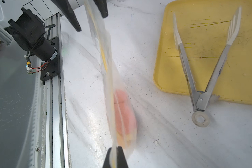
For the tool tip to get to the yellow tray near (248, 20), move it 31.8cm to the right, 9.9cm up and 25.4cm forward.
